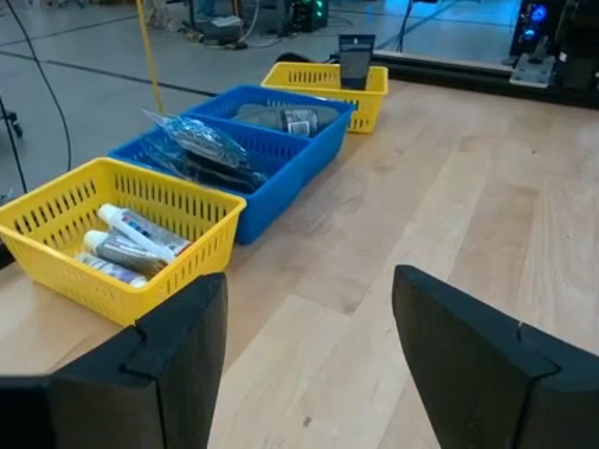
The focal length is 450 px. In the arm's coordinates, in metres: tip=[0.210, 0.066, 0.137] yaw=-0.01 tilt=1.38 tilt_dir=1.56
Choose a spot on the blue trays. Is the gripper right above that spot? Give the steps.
Blue trays: at (284, 192)
Spot straight below the gripper: below the picture
Offset right in the picture ≈ 0.005 m
Offset up in the picture ≈ 0.259 m
Picture right, in the arm's axes = (cos(yaw), sin(yaw)) = (cos(-0.01), sin(-0.01)) = (1.000, -0.010)
Picture up, in the arm's axes = (-sin(yaw), cos(yaw)) = (0.010, 1.000)
Move = offset right * picture right + offset up * picture up = 0.005 * (1.000, -0.010) + 0.259 * (0.010, 1.000) = (0.008, 0.259) m
Goal = tip + move = (0.210, 0.066) + (0.008, 0.259) = (0.218, 0.325) m
Length of the move = sqrt(0.008^2 + 0.259^2) = 0.259 m
Lined up (within 0.02 m)? 0.259 >= 0.02, so no
